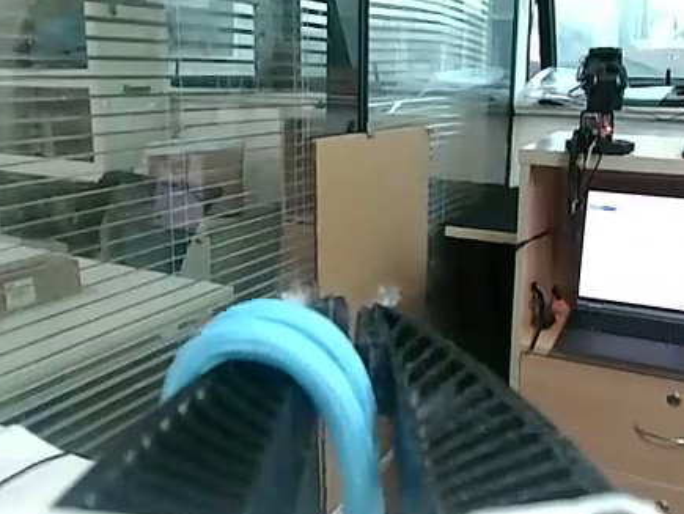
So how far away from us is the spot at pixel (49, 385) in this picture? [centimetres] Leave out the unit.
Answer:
84.5
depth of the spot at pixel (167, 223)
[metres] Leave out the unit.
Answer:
1.005
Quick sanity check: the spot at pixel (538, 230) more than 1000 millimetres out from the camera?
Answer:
yes
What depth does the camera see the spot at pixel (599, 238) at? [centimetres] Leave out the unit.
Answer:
131.1
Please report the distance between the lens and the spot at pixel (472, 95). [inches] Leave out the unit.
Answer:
77.2
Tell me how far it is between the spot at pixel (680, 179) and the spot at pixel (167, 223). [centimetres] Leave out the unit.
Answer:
87.3
